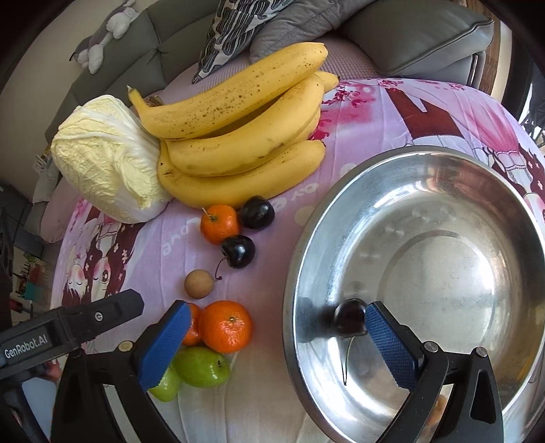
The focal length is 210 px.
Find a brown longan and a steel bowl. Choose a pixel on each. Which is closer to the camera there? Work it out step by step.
Brown longan: at (198, 283), depth ~ 16.1 cm
Steel bowl: at (340, 211), depth ~ 13.8 cm
Compare the depths: 13.8 < 16.1
Closer to the camera: steel bowl
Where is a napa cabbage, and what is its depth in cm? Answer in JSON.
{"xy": [105, 157], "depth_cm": 12.4}
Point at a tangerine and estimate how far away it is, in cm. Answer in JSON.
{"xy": [218, 223], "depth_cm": 16.9}
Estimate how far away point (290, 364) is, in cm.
10.7
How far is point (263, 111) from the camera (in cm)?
16.1
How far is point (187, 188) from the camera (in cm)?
18.4
